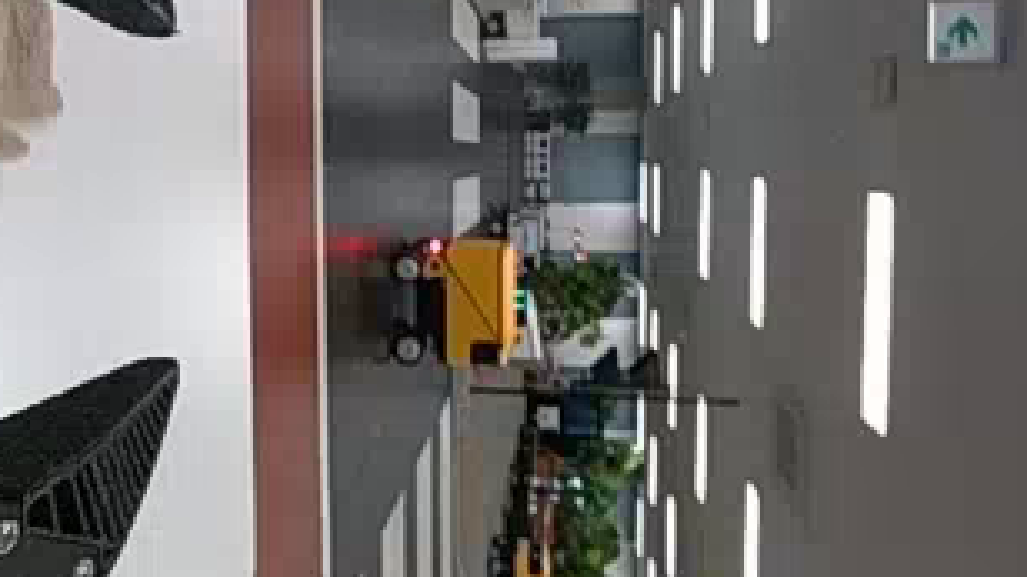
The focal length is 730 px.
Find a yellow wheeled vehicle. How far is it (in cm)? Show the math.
Location: (455, 275)
Endpoints: (455, 241), (455, 365)
Size in the image = 365 - 241 = 124 px
Physical size ≈ 73.0 cm
Distance = focal length × physical size / size in the image = 730 × 73.0 / 124 = 429.8 cm
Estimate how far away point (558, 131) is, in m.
13.801
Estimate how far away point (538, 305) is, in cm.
898.8
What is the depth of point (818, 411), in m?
4.732
